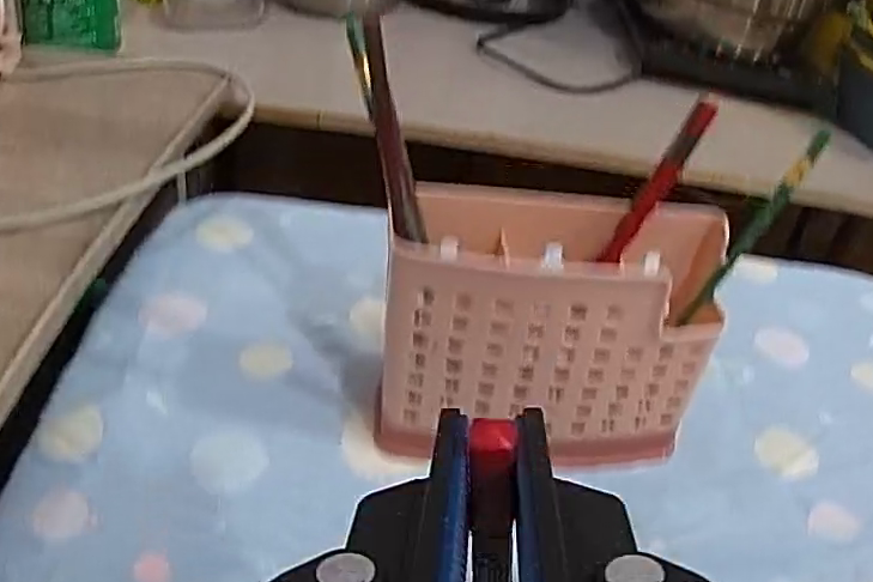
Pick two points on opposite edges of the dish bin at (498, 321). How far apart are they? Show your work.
Actual size ≈ 17.8 cm
Opposite edges: (386, 318), (715, 344)
Size in pixels = √((715 − 386)² + (344 − 318)²) = 330 px
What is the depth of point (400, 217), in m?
0.358
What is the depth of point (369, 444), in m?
0.416
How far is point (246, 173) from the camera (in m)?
0.752
